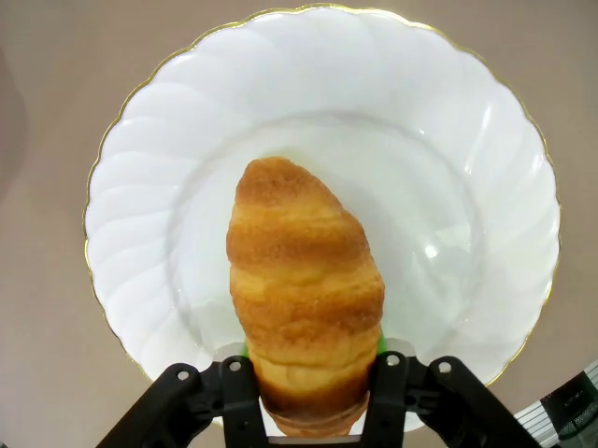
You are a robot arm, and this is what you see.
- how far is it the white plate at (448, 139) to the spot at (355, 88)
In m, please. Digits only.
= 0.04
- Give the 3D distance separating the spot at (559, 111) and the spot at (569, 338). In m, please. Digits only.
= 0.15
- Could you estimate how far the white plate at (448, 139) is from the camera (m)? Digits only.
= 0.11
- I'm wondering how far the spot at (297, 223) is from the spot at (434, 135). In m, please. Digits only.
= 0.06
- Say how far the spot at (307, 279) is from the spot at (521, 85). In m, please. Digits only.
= 0.12
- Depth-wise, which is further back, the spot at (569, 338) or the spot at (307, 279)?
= spot at (569, 338)
